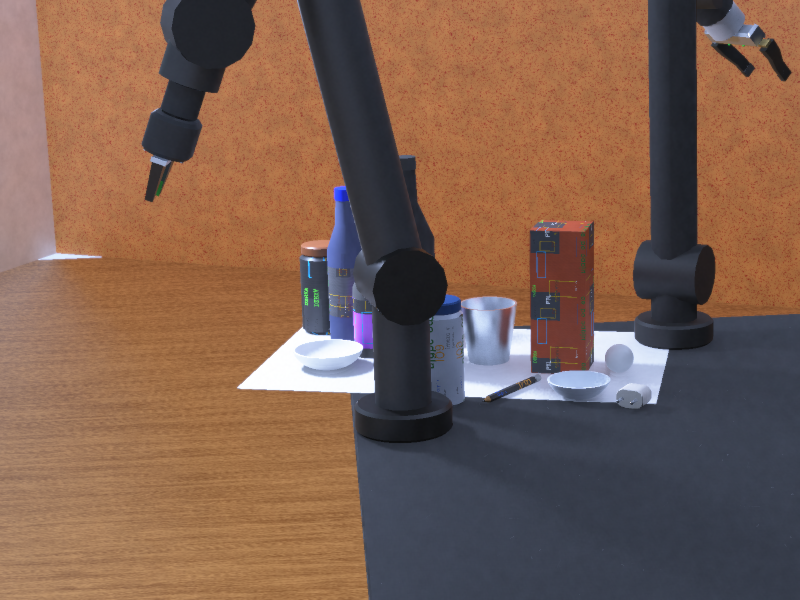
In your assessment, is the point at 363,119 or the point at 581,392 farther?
the point at 581,392

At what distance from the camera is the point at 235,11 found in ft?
6.006

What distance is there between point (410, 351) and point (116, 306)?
413.2 cm

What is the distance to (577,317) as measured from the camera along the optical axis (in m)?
2.255

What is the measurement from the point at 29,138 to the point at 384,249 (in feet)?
16.490

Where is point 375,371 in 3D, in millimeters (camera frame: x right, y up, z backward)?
(-30, -89, -2042)

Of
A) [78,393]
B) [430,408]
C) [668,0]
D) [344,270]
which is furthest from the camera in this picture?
[78,393]

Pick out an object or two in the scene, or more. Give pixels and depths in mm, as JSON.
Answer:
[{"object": "box", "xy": [561, 296], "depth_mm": 2254}, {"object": "plug", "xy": [633, 396], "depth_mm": 2115}]

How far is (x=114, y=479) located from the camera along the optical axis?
13.789 ft

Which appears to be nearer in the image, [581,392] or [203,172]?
[581,392]

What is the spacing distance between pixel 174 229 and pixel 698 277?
4.533 m

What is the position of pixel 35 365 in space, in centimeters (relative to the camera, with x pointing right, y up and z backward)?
(-116.7, -21.0, -527.0)

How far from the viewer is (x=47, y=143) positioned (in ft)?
22.476

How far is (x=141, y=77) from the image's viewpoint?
6.584 meters

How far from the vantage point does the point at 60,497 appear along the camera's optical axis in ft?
13.409

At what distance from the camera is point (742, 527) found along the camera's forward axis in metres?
1.720

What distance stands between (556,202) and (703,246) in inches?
141.99

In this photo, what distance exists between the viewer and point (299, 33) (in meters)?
6.245
